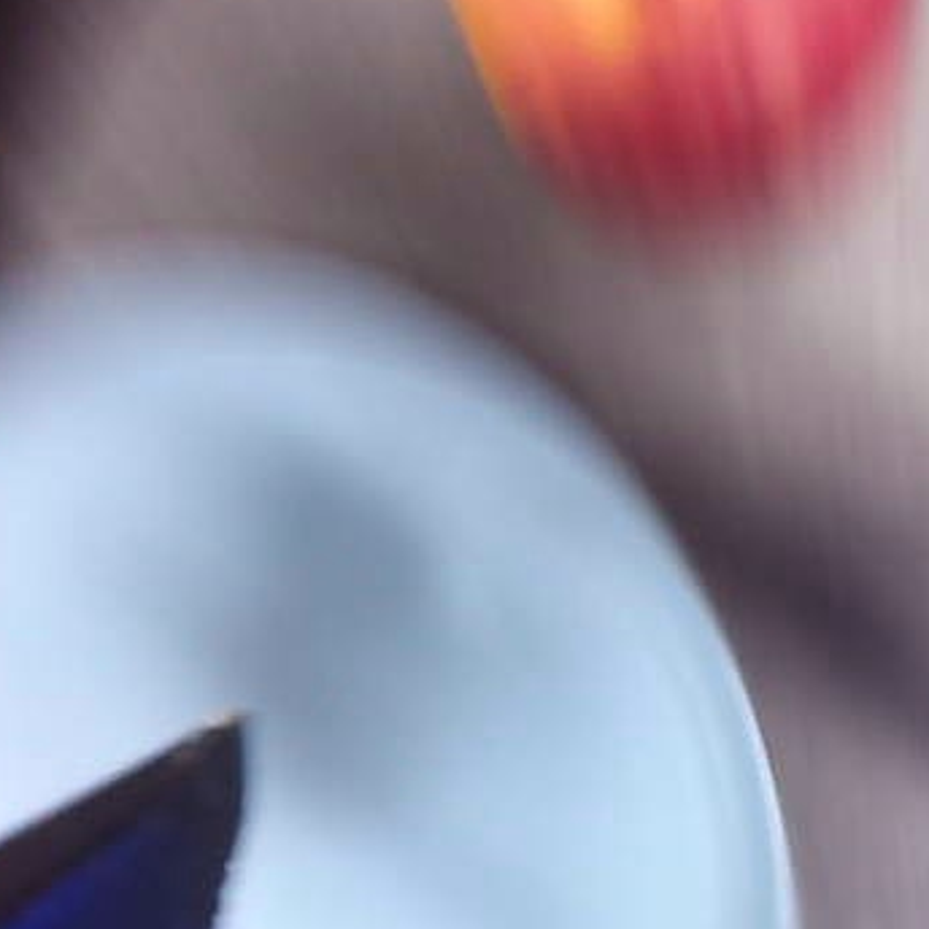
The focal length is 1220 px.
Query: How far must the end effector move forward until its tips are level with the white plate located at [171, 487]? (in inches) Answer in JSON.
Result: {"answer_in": 4.6}
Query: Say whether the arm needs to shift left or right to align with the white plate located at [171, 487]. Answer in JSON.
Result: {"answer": "left"}
